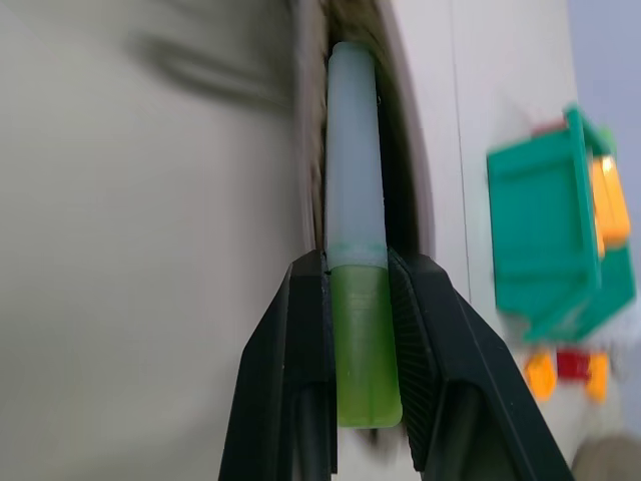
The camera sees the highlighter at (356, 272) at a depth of 9.0 cm.
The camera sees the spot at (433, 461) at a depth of 6.6 cm.
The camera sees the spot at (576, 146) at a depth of 29.5 cm.
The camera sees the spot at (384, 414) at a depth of 8.1 cm.
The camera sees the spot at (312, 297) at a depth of 7.5 cm.
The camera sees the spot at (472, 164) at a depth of 35.6 cm.
